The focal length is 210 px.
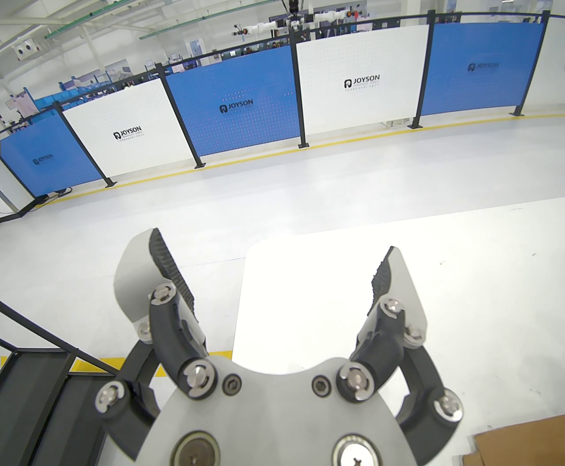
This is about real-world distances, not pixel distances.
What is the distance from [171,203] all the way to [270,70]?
169.8cm

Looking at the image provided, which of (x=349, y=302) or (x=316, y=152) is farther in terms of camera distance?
(x=316, y=152)

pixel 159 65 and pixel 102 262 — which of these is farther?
pixel 159 65

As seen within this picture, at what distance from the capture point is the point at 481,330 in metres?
0.29

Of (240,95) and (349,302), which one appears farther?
(240,95)

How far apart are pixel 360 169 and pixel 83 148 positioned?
348.1 centimetres

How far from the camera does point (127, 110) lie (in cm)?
229.8

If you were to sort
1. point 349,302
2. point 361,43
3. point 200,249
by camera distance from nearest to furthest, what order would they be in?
point 349,302 → point 200,249 → point 361,43

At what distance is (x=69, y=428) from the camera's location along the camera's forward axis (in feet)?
2.41

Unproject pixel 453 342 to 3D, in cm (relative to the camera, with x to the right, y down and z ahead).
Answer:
(25.6, 14.8, 28.6)

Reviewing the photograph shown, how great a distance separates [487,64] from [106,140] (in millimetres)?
4536

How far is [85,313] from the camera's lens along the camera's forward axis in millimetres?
1366

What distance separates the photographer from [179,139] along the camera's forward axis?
2.54m

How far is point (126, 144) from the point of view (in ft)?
8.45

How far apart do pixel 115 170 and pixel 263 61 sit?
2400 millimetres

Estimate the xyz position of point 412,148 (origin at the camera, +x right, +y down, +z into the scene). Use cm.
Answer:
(140.7, -92.6, 210.0)

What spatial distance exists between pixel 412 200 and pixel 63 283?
2857mm

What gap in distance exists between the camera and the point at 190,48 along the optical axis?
3.94 meters

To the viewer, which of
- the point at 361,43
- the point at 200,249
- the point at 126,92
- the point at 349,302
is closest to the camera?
the point at 349,302

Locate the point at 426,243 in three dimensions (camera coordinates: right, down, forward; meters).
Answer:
(0.308, 0.011, 0.420)

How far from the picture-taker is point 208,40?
12.767ft

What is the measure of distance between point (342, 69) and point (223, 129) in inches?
56.55

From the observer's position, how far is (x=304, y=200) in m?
1.82
